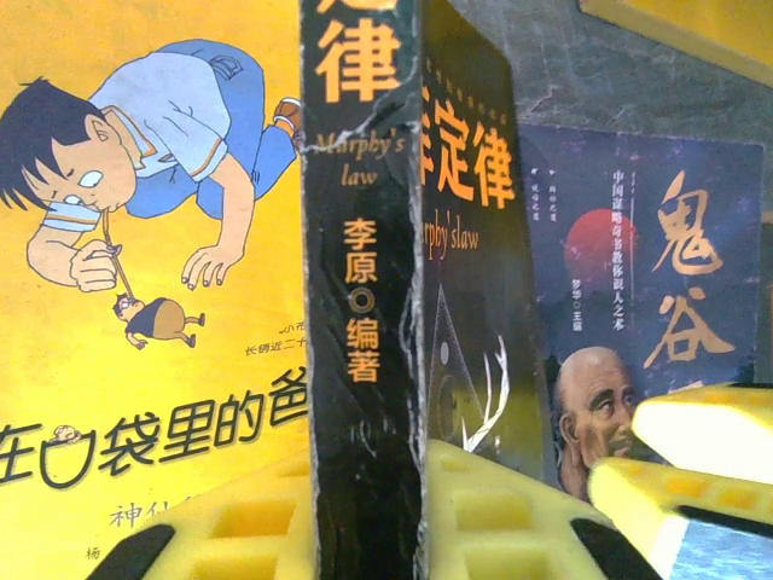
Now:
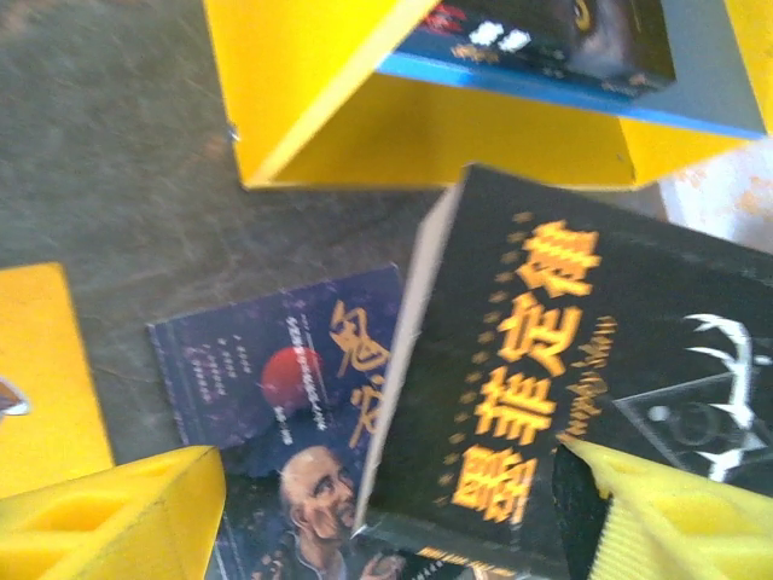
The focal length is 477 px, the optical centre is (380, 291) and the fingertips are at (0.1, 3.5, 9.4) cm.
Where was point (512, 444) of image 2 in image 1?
out of view
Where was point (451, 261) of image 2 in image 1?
out of view
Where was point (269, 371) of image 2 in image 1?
[577, 231]
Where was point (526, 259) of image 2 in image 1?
out of view
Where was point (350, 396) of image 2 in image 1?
[660, 302]
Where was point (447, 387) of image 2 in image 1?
out of view
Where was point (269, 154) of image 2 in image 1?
out of view
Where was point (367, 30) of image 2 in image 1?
out of view
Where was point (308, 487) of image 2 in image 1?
[586, 395]
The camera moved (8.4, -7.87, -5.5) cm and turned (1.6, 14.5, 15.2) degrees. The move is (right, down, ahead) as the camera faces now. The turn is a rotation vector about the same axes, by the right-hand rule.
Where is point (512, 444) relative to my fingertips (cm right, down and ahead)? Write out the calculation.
Match in image 1: out of view, so can't triangulate
Depth ≈ 18.3 cm
Right of the camera = (x − centre x) × depth ÷ focal length = (512 − 380) × 18.3 ÷ 477 = 5.1 cm
Down from the camera = (y − centre y) × depth ÷ focal length = (444 − 291) × 18.3 ÷ 477 = 5.9 cm
From the fingertips = (right, down, depth) − fingertips = (5.1, 5.9, 18.3) − (0.1, 3.5, 9.4) = (5.0, 2.4, 8.9) cm
Between the fingers? no
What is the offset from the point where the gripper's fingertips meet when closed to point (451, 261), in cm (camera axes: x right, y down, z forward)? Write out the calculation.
Match in image 1: out of view, so can't triangulate
Depth ≈ 17.7 cm
Right of the camera = (x − centre x) × depth ÷ focal length = (451 − 380) × 17.7 ÷ 477 = 2.6 cm
Down from the camera = (y − centre y) × depth ÷ focal length = (261 − 291) × 17.7 ÷ 477 = -1.1 cm
From the fingertips = (right, down, depth) − fingertips = (2.6, -1.1, 17.7) − (0.1, 3.5, 9.4) = (2.5, -4.6, 8.3) cm
Between the fingers? no
